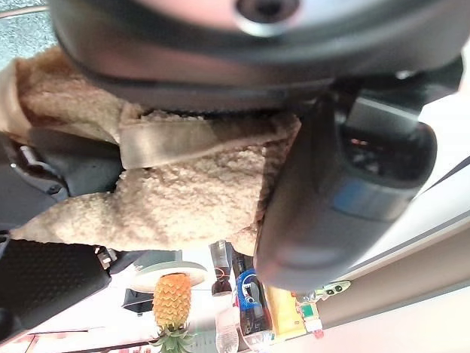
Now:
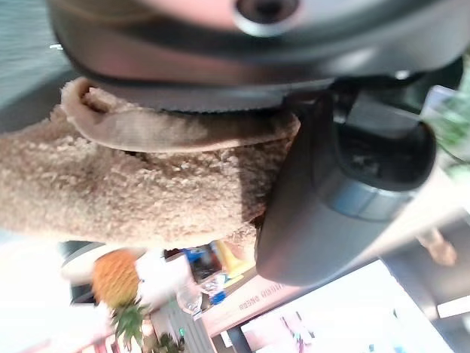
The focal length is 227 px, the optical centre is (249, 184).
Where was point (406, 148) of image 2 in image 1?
on the gripper
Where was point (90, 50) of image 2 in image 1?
on the gripper
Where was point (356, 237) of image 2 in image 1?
on the gripper
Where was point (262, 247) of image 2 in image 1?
on the gripper
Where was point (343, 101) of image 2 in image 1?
on the gripper
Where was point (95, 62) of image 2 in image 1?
on the gripper
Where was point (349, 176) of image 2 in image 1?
on the gripper
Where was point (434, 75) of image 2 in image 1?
on the gripper
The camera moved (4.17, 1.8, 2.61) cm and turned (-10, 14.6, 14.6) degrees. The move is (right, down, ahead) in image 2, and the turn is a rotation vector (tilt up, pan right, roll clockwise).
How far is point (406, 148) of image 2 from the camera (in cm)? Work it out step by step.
Same point in image 1: it moves with the camera, so can't triangulate
Depth ≈ 5.7 cm
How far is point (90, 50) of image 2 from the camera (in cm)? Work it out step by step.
Same point in image 1: it moves with the camera, so can't triangulate
Depth ≈ 5.0 cm
